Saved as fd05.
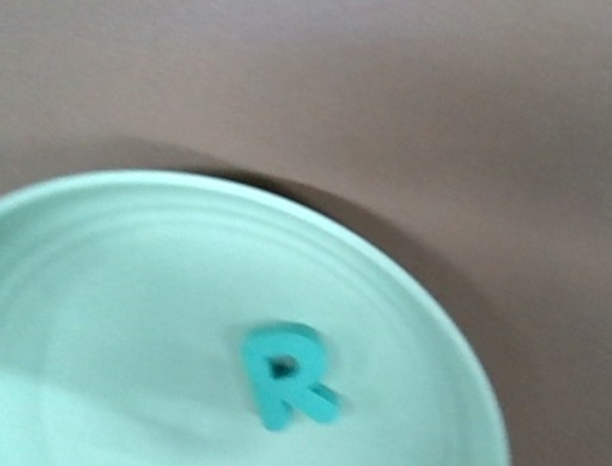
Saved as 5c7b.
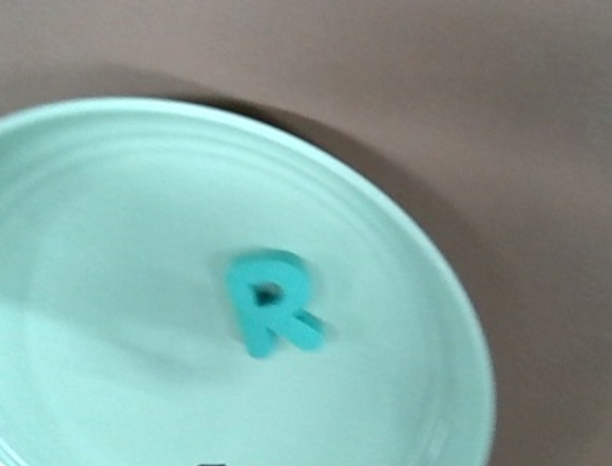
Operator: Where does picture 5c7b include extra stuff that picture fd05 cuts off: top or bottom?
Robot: bottom
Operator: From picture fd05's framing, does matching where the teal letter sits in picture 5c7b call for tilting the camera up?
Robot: no
